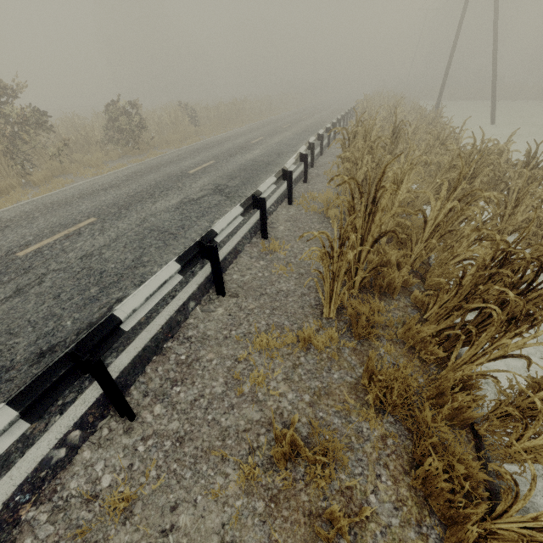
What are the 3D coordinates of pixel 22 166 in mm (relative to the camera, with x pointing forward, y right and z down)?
(10320, -9466, -3983)

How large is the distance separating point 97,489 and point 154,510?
0.54 metres

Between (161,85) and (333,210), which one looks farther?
(161,85)

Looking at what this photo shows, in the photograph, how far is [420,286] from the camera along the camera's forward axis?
4453mm

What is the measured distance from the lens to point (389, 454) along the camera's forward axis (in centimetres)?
241

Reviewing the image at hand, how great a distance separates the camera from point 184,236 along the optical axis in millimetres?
5645

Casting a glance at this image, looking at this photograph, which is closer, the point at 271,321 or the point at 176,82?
the point at 271,321

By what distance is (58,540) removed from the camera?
6.63 ft

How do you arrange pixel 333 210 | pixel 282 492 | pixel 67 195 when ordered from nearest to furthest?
pixel 282 492, pixel 333 210, pixel 67 195

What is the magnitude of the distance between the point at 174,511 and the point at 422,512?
1.93 metres

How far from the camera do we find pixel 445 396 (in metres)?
2.70

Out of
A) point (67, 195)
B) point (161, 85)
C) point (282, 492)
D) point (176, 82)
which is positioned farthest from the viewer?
point (176, 82)

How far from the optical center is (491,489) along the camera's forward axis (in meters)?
2.36

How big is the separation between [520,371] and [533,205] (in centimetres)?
415

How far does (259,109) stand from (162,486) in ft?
111

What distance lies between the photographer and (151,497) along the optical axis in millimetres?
2221

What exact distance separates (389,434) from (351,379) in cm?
62

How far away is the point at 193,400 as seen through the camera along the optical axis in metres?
2.90

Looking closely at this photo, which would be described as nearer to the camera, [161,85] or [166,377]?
[166,377]

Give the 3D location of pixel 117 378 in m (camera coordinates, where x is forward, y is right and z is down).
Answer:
(3.00, -1.70, 1.19)

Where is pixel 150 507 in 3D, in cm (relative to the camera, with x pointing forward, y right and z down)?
(217, -97, 189)

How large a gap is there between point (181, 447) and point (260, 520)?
0.92 metres
